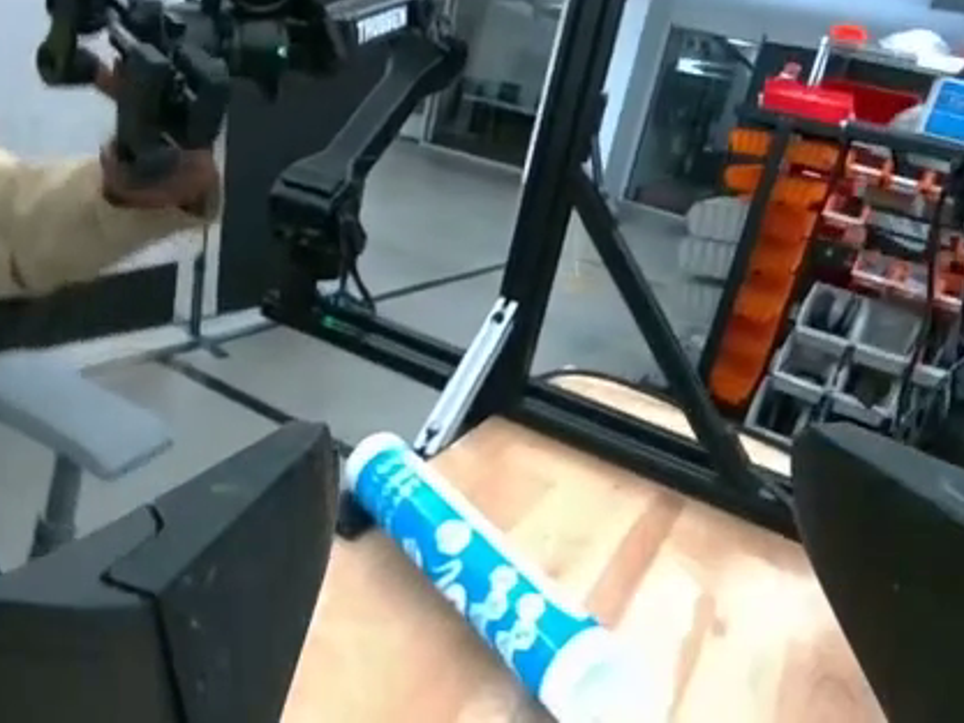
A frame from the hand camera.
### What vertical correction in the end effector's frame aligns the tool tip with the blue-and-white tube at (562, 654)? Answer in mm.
228 mm down

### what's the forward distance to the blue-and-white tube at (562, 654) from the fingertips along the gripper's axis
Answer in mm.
183 mm

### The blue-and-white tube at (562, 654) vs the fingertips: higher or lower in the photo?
lower

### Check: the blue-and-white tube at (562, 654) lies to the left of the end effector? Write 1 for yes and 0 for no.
0

